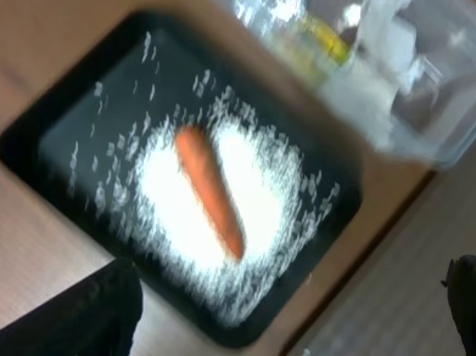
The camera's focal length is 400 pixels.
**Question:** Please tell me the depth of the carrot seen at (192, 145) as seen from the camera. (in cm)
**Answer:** about 35.2 centimetres

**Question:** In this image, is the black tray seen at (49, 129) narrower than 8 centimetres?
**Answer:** no

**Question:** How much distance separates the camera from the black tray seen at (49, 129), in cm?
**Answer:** about 35.5 centimetres

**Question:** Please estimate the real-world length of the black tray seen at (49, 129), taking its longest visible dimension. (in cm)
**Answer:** about 28.4 centimetres

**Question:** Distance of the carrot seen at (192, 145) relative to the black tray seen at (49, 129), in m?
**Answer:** about 0.132 metres

